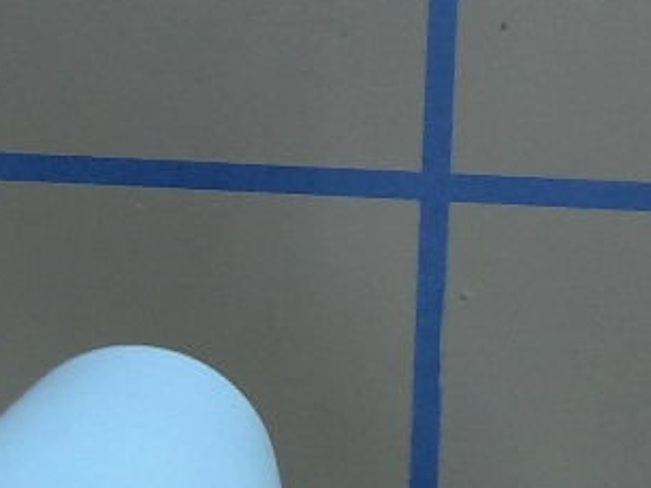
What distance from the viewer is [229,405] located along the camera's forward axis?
17.7 cm

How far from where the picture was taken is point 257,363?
35.8cm

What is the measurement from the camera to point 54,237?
35.0cm

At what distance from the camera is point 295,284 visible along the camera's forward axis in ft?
1.163

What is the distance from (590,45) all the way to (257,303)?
147 millimetres

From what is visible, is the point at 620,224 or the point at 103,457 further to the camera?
the point at 620,224

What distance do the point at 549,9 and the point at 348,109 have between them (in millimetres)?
77

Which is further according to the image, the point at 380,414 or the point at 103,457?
the point at 380,414

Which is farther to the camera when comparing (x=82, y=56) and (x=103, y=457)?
(x=82, y=56)

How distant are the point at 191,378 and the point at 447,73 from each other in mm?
202

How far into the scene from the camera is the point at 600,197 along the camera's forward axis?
35.3cm

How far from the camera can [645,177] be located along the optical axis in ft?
1.158

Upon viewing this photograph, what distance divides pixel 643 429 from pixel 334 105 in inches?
6.09

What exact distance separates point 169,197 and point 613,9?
16.7 centimetres

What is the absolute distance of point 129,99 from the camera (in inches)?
13.57

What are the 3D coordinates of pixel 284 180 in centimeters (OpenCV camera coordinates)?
(-1.4, -2.3, 35.0)

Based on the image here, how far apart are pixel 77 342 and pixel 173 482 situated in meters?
0.227

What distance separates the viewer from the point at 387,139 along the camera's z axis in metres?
0.349

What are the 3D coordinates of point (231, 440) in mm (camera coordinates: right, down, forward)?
(-15, 32, 164)

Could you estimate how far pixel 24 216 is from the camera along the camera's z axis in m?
0.349

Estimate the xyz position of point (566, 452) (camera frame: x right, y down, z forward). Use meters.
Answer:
(0.083, 0.072, 0.364)
